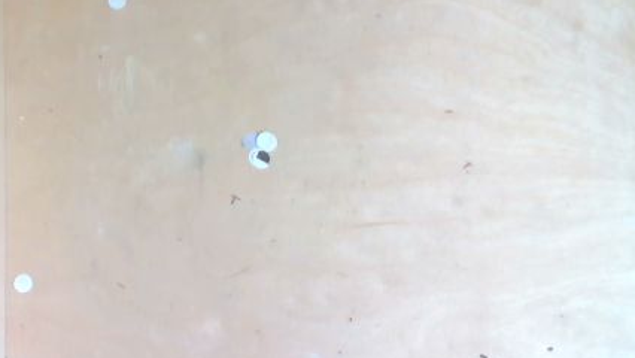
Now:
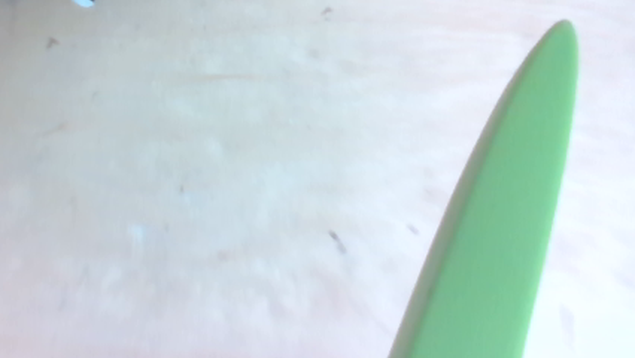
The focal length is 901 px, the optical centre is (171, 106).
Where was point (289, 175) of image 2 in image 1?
[442, 305]
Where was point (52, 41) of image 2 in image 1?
[235, 197]
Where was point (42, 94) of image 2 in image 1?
[228, 242]
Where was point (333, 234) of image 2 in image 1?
[482, 355]
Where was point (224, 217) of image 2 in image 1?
[388, 343]
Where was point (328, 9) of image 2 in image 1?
[468, 163]
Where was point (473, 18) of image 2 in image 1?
[592, 167]
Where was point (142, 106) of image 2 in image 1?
[313, 250]
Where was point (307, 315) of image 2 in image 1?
out of view
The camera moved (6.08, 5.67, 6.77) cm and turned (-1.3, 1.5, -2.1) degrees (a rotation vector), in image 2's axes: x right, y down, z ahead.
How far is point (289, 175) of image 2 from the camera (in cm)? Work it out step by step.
Match in image 1: (442, 305)
Lens distortion: small
Without the rotation = (442, 305) rotated by (1.3, -1.5, 2.1) degrees = (408, 292)
Parallax in x = 408 − 289 = 119 px
Pixels from centre = 408 − 171 = 237 px
Depth = (focal length × move right − pixels from centre × move ahead) / parallax = (901 × 6.08 − 237 × 6.77) / 119 = (5478.08 − 1604.49) / 119 = 3873.59 / 119 = 32.6 cm
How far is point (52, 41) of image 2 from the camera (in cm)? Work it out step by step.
Match in image 1: (235, 197)
Lens distortion: small
Without the rotation = (235, 197) rotated by (1.3, -1.5, 2.1) degrees = (208, 178)
Parallax in x = 208 − 52 = 156 px
Pixels from centre = 208 − 171 = 37 px
Depth = (focal length × move right − pixels from centre × move ahead) / parallax = (901 × 6.08 − 37 × 6.77) / 156 = (5478.08 − 250.49) / 156 = 5227.59 / 156 = 33.5 cm
